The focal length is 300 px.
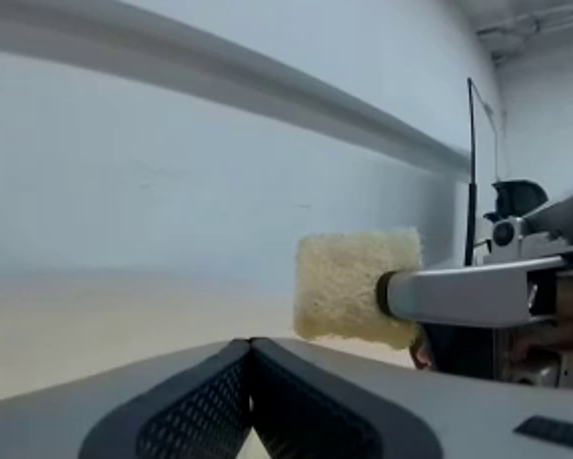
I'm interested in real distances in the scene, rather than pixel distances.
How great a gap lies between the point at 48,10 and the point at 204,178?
2.069ft

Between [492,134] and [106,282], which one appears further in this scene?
[492,134]

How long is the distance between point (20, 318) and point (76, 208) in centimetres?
33.9

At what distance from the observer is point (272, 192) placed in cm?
104.5

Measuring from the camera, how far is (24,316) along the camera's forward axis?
0.40 meters

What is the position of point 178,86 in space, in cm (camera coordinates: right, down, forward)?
(-31.2, -41.3, 77.7)

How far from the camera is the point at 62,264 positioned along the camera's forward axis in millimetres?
632

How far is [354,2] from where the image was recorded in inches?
43.06

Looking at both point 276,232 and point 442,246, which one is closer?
point 276,232

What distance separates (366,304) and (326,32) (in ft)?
3.75

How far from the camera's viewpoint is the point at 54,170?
0.60 meters

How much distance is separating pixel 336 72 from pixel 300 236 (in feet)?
2.10

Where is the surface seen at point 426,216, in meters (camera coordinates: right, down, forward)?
(0.888, -0.069, 1.843)

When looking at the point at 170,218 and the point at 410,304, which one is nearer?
the point at 410,304

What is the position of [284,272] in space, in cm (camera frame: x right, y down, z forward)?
(-0.6, 15.8, 111.0)

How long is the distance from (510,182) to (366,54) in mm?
829

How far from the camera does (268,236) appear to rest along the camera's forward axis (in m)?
1.05

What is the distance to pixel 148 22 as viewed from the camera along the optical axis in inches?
24.33

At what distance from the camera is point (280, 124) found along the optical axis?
1.04 m

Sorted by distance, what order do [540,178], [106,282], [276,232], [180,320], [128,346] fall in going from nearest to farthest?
[128,346] < [180,320] < [106,282] < [276,232] < [540,178]

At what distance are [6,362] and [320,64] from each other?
1.14 meters

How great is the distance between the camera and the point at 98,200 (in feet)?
2.23

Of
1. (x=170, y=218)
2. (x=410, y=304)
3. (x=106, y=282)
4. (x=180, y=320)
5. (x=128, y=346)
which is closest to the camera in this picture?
(x=410, y=304)
